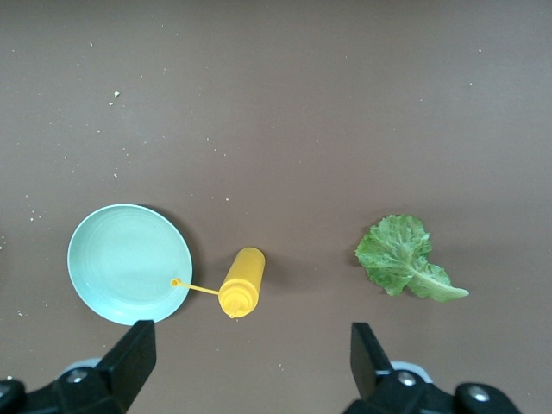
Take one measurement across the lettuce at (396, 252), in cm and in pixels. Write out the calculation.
Physical span ≈ 13.9 cm
Opposite edges: (377, 223), (426, 297)
Span in pixels = √((426 − 377)² + (297 − 223)²) = 89 px
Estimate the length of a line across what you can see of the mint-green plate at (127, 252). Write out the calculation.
Physical span ≈ 19.6 cm
Opposite edges: (67, 264), (191, 264)
Span in pixels = 191 − 67 = 124 px
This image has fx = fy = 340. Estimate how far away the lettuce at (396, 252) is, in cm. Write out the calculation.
Depth = focal length × physical span ÷ span in pixels = 340 × 13.9 ÷ 89 = 53.1 cm
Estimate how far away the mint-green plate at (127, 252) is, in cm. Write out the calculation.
Depth = focal length × physical span ÷ span in pixels = 340 × 19.6 ÷ 124 = 53.7 cm
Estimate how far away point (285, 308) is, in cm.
54.5
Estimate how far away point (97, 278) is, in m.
0.542
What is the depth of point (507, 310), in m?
0.529
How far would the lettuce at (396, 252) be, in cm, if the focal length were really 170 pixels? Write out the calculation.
Depth = focal length × physical span ÷ span in pixels = 170 × 13.9 ÷ 89 = 26.6 cm
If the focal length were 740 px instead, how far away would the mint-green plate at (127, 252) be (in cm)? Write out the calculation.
Depth = focal length × physical span ÷ span in pixels = 740 × 19.6 ÷ 124 = 117.0 cm
